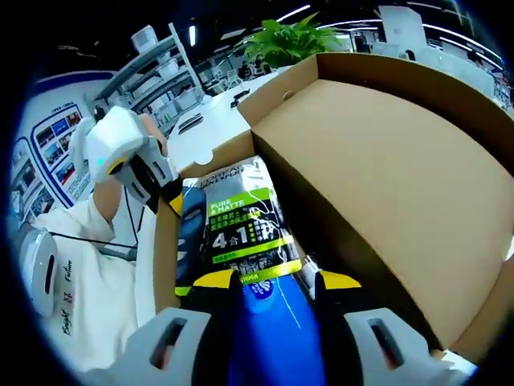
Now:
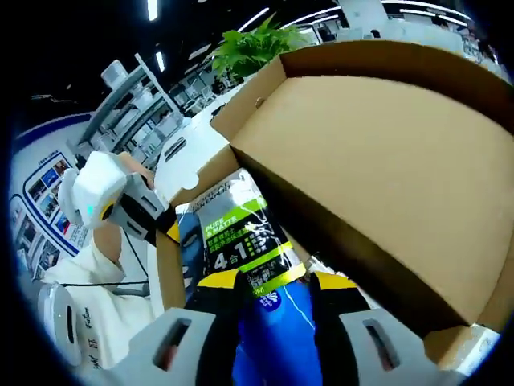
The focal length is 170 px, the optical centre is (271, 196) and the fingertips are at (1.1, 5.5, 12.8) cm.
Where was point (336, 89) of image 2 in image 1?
[363, 100]
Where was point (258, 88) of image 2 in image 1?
[289, 82]
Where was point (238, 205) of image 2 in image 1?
[246, 190]
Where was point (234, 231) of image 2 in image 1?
[239, 214]
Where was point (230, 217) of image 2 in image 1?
[238, 200]
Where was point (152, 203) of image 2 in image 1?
[162, 170]
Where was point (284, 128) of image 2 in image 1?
[309, 125]
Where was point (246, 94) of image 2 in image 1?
[276, 84]
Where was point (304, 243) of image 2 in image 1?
[303, 241]
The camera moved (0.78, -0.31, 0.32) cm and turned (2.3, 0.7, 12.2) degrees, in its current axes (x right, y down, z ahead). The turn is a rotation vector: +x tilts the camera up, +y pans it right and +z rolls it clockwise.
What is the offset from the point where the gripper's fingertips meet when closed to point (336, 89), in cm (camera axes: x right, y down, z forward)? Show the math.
Same point in image 1: (363, 100)
Lens distortion: too large to triangulate
Depth by eye: about 13.6 cm
Right of the camera: about 6.5 cm
Down from the camera: about -10.7 cm
Offset = (right, down, depth) - fingertips = (6.5, -10.7, 13.6) - (1.1, 5.5, 12.8) = (5.4, -16.2, 0.8) cm
Is that point where the fingertips would close? no
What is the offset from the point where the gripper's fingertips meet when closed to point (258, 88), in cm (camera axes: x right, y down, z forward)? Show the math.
Same point in image 1: (289, 82)
Lens distortion: too large to triangulate
Depth by eye: about 20.3 cm
Right of the camera: about -1.9 cm
Down from the camera: about -15.1 cm
Offset = (right, down, depth) - fingertips = (-1.9, -15.1, 20.3) - (1.1, 5.5, 12.8) = (-3.0, -20.6, 7.5) cm
Is that point where the fingertips would close? no
